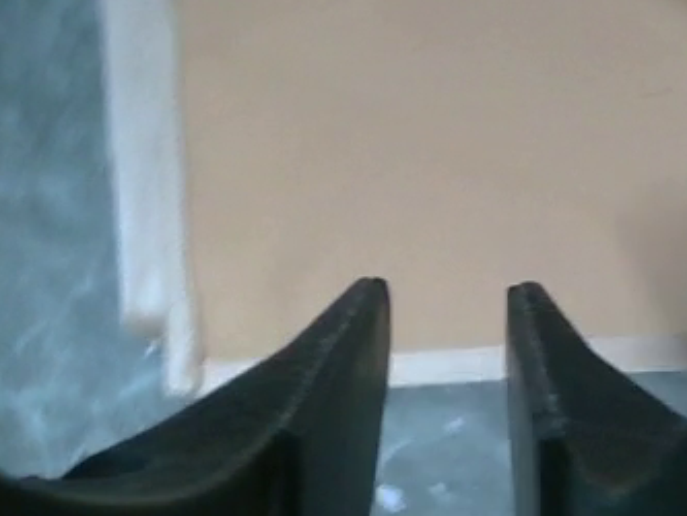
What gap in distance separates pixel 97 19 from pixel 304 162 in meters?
0.090

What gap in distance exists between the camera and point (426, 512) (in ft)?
0.797

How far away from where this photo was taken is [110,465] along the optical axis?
83 mm

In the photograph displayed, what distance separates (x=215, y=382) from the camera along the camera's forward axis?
0.273m

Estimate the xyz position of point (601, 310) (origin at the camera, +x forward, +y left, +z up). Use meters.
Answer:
(0.213, -0.063, -0.013)

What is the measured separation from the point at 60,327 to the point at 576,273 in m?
0.174

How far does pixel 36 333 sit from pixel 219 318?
7.6 cm

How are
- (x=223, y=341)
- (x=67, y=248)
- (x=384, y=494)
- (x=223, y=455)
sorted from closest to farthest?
1. (x=223, y=455)
2. (x=384, y=494)
3. (x=223, y=341)
4. (x=67, y=248)

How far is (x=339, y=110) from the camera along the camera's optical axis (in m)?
0.248

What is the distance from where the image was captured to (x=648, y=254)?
206 mm

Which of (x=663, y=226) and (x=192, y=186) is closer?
(x=663, y=226)

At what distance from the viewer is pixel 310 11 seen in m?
0.250

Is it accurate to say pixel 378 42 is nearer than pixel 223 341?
Yes

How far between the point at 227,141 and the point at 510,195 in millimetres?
90

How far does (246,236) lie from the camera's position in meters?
0.267

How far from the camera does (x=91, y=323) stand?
30.1 cm

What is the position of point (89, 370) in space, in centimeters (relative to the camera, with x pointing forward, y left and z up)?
(30.2, 7.9, -3.5)

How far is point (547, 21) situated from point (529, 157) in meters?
0.034

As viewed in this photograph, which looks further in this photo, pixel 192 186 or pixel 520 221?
pixel 192 186

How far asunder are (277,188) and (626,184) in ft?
0.330

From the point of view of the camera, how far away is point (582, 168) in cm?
21.3

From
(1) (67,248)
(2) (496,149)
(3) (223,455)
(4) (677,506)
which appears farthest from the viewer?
(1) (67,248)

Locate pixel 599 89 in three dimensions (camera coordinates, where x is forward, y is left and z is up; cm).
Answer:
(20.9, -6.2, 4.1)
